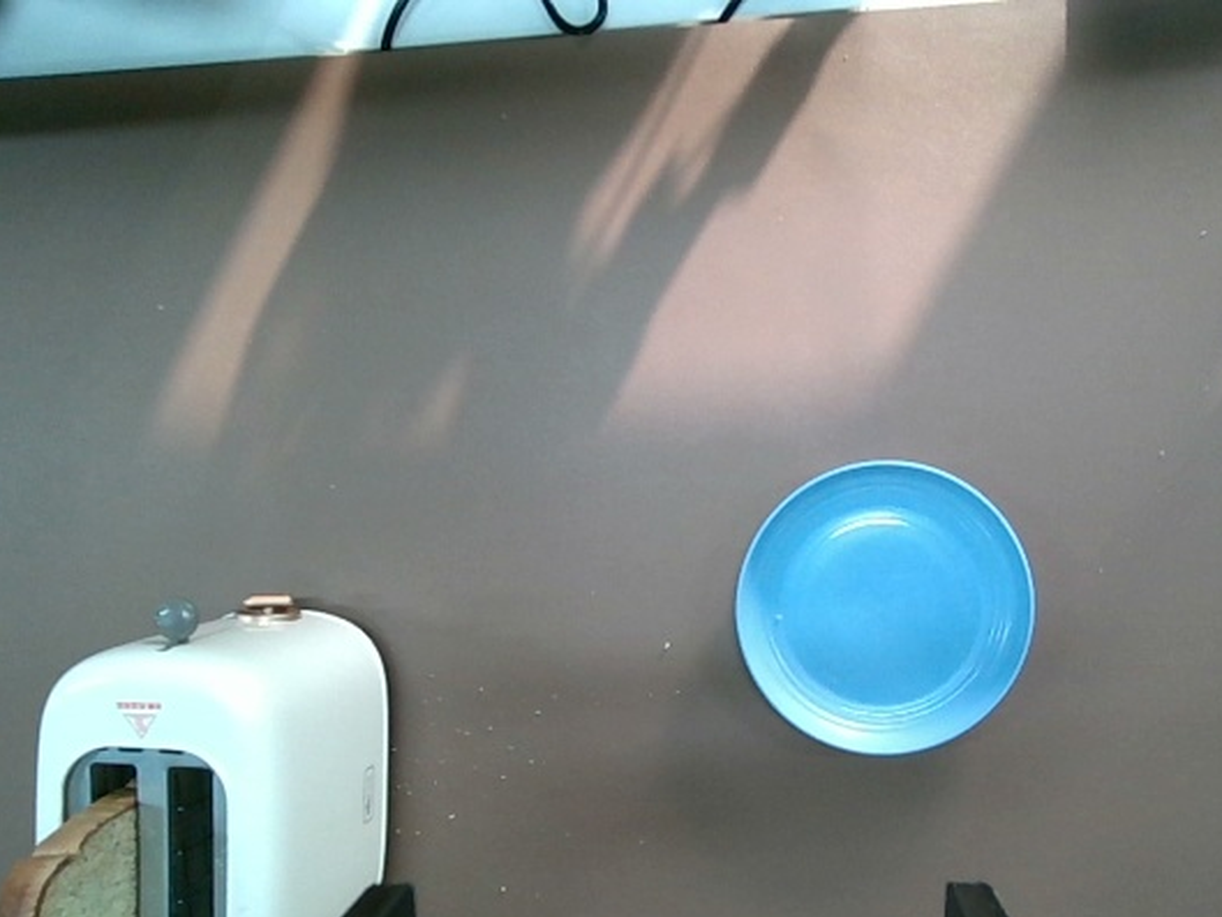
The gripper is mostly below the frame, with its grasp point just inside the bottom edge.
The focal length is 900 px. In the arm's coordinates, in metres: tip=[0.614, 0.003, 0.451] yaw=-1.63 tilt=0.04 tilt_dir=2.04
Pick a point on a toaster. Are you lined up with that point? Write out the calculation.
Toaster: pixel (248, 763)
Going straight down, the gripper lands at: (747, 585)
Gap right in the picture ≈ -0.263 m
Gap up in the picture ≈ -0.073 m
Picture right, in the arm's axes = (cos(yaw), sin(yaw)) = (cos(-1.63), sin(-1.63)) = (-0.059, -0.998)
Picture up, in the arm's axes = (-sin(yaw), cos(yaw)) = (0.998, -0.059)
Move = gap right × picture right + gap up × picture up = -0.263 × (-0.059, -0.998) + (-0.073) × (0.998, -0.059) = (-0.057, 0.267) m
New position = tip + move = (0.614, 0.003) + (-0.057, 0.267) = (0.557, 0.270) m
Length of the move = √((-0.057)² + 0.267²) = 0.273 m
Lined up (within 0.02 m)? 0.273 ≥ 0.02, so no
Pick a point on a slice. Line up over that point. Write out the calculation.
Slice: pixel (75, 911)
Going straight down, the gripper lands at: (747, 585)
Gap right in the picture ≈ -0.330 m
Gap up in the picture ≈ -0.133 m
Picture right, in the arm's axes = (cos(yaw), sin(yaw)) = (cos(-1.63), sin(-1.63)) = (-0.059, -0.998)
Picture up, in the arm's axes = (-sin(yaw), cos(yaw)) = (0.998, -0.059)
Move = gap right × picture right + gap up × picture up = -0.330 × (-0.059, -0.998) + (-0.133) × (0.998, -0.059) = (-0.113, 0.337) m
New position = tip + move = (0.614, 0.003) + (-0.113, 0.337) = (0.501, 0.340) m
Length of the move = √((-0.113)² + 0.337²) = 0.355 m
Already lined up (within 0.02 m)? 0.355 ≥ 0.02, so no
